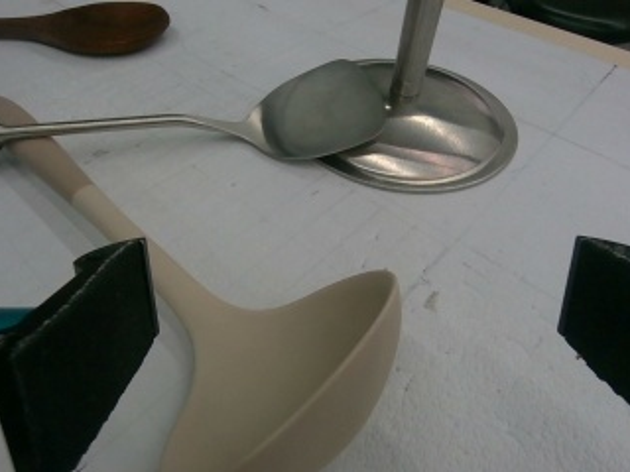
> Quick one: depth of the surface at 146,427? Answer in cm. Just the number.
14.9
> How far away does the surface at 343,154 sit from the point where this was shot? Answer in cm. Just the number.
24.4
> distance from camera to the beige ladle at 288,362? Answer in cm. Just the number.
13.9
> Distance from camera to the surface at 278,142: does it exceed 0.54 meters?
no
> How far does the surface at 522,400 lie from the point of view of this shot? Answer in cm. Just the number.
15.9
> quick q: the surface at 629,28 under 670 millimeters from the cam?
no
